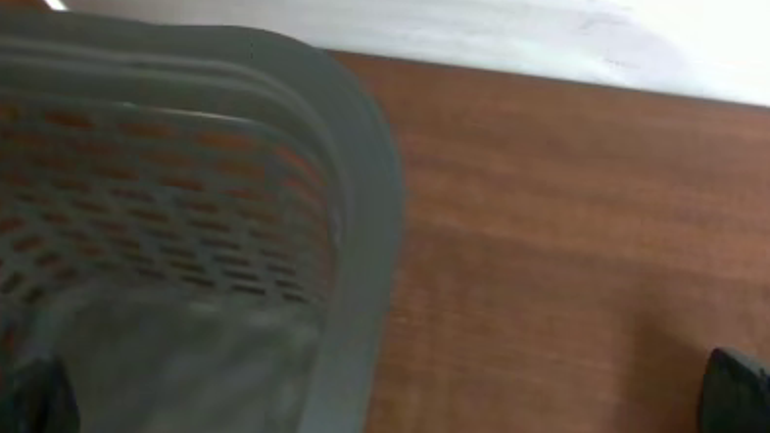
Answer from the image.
**Question:** Looking down the gripper's axis, how far ahead of the tips is the grey basket near x=87, y=189 (centimetres)?
**Answer:** roughly 21.7 centimeters

**Question:** how much to nudge the hand left or right for the grey basket near x=87, y=189
(Unit: centimetres)
**Answer:** 15.7 centimeters left

